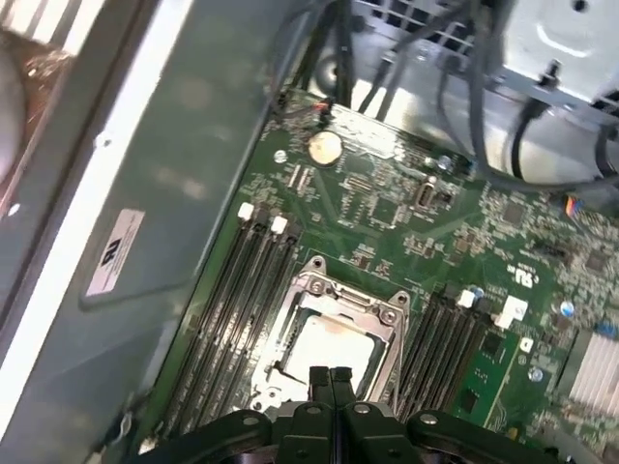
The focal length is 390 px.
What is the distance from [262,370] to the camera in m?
0.231

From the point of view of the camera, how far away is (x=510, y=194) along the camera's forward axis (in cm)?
23.5

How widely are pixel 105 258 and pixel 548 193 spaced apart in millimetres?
244

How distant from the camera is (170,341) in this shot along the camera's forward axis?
23.5cm

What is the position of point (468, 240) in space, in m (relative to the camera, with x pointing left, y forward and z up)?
(-0.098, 0.233, -0.002)

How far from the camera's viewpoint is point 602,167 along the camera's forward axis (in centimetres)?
22.4

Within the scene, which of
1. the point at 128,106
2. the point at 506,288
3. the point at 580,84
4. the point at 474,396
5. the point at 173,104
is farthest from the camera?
the point at 506,288

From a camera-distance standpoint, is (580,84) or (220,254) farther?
(220,254)

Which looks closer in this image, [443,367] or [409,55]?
[443,367]

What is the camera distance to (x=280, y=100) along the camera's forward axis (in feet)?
0.762

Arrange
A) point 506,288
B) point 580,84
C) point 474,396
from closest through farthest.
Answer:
point 580,84
point 474,396
point 506,288

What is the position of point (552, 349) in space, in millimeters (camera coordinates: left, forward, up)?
(-150, 232, -69)

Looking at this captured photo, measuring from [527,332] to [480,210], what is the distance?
3.14 inches

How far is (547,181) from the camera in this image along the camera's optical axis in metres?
0.248

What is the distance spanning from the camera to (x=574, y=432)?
0.754ft

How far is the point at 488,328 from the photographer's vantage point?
0.724 ft

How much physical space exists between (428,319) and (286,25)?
18.3 cm

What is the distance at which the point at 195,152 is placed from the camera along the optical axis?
155 mm

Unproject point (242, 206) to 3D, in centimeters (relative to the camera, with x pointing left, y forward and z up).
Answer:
(3.7, 21.8, 1.7)

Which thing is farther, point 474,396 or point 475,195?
point 475,195

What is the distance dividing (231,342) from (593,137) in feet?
0.880

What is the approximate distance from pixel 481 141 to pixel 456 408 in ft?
0.490

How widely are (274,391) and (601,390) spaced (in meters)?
0.191
